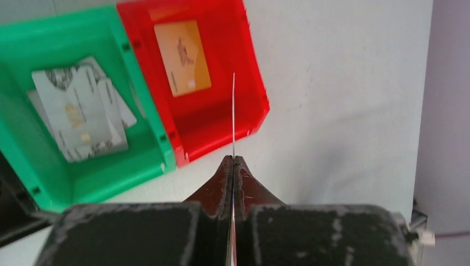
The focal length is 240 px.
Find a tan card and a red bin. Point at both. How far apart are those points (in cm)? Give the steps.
Tan card: at (178, 38), depth ≈ 29.1 cm
Red bin: at (194, 113), depth ≈ 32.1 cm
Offset in the image plane ≈ 9.1 cm
Depth offset = 32.1 − 29.1 = 3.0 cm
Total distance = √(offset in the image plane² + depth offset²) = √(9.1² + 3.0²) = 9.6 cm
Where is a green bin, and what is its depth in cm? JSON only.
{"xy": [46, 44], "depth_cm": 21.8}
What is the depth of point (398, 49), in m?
0.484
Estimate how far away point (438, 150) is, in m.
0.602
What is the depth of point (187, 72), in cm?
30.4
